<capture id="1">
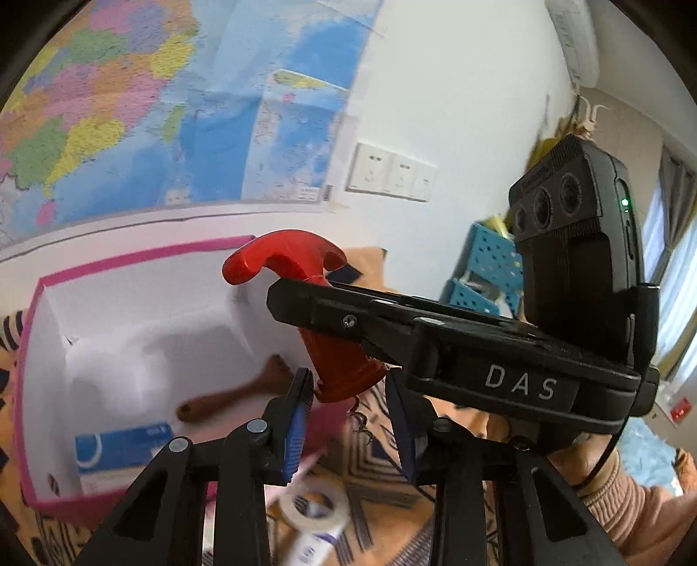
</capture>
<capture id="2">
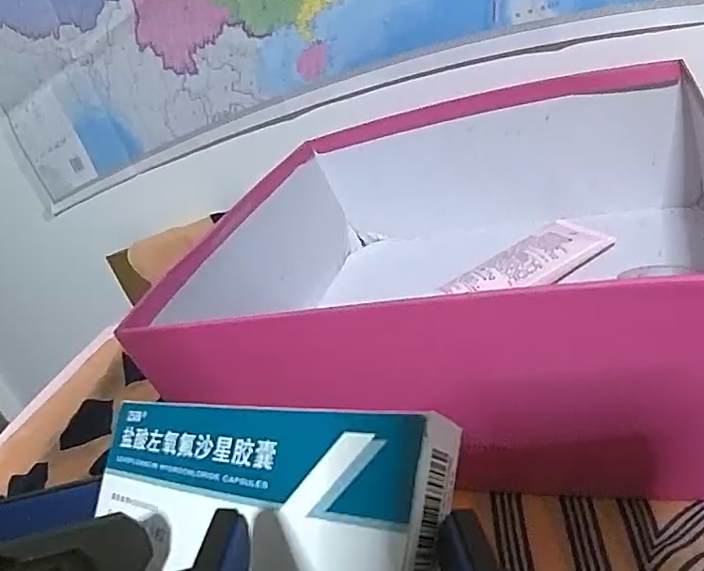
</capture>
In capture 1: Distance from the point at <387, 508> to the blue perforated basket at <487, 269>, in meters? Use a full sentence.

The blue perforated basket at <487, 269> and the point at <387, 508> are 0.809 m apart.

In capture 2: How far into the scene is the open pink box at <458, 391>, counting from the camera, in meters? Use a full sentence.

The open pink box at <458, 391> sits 0.206 m from the camera.

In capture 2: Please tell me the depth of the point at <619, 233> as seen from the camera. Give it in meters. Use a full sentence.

From where the picture was taken, the point at <619, 233> is about 0.358 m away.

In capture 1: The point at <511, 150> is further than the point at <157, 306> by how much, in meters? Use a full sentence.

Measured from the camera, the point at <511, 150> sits behind the point at <157, 306> by 0.423 m.

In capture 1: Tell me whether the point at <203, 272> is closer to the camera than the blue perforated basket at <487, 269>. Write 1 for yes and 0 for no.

1

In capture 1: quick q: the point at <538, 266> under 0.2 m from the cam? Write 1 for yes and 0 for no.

1

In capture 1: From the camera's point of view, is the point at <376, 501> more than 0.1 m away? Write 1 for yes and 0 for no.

1

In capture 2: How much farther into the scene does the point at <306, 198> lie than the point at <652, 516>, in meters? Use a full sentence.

Depth-wise, the point at <306, 198> exceeds the point at <652, 516> by 0.255 m.

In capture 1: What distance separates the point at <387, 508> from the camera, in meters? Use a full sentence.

Relative to the camera, the point at <387, 508> sits at a depth of 0.200 m.

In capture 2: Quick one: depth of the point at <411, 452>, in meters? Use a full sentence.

The picture puts the point at <411, 452> at a depth of 0.115 m.

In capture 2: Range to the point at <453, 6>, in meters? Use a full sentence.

The picture puts the point at <453, 6> at a depth of 0.386 m.

